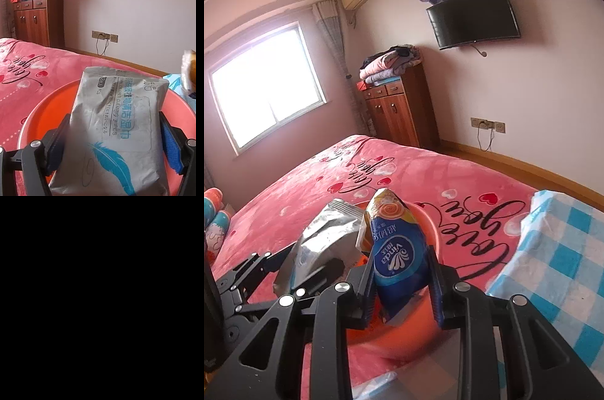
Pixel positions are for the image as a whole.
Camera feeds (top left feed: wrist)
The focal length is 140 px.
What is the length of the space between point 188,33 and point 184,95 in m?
1.128

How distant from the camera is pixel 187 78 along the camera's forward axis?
110mm

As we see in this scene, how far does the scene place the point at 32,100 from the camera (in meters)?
0.514

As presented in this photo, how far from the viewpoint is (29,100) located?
0.512m

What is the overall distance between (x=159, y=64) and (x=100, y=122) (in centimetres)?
155.7

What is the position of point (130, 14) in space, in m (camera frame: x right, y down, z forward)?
(0.326, -0.866, 1.269)

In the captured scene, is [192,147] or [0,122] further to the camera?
[0,122]

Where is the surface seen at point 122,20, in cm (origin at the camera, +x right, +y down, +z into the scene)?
(24.9, -83.8, 135.5)

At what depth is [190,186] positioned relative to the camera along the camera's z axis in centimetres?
4.3

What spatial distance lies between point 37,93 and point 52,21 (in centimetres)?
142.5

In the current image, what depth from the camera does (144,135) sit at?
0.095 metres

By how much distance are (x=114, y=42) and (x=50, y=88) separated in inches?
48.64

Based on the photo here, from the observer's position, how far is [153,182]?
0.075 metres

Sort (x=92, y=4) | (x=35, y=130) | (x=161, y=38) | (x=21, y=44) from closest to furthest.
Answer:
1. (x=35, y=130)
2. (x=21, y=44)
3. (x=161, y=38)
4. (x=92, y=4)

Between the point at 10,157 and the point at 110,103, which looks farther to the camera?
the point at 110,103

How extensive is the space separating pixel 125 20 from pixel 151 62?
562 mm

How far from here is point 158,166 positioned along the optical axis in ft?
0.267

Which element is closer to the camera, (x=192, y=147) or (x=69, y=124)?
(x=192, y=147)

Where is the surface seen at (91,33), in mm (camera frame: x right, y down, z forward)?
(-93, -798, 1638)

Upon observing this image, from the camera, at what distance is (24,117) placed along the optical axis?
45.2cm

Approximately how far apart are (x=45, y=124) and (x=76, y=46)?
186.8cm

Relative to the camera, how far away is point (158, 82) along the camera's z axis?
4.82 inches

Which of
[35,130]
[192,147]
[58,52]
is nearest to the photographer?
[192,147]
